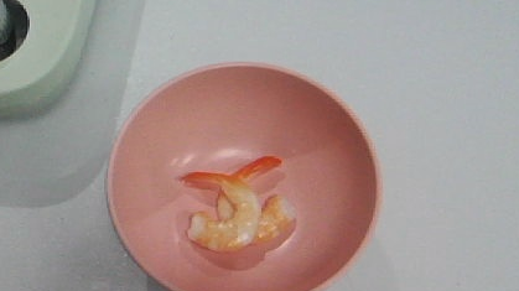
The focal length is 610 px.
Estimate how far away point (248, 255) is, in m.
0.33
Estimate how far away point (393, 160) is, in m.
0.37
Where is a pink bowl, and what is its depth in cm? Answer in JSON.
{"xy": [222, 117], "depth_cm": 34.9}
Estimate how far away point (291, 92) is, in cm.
33.0
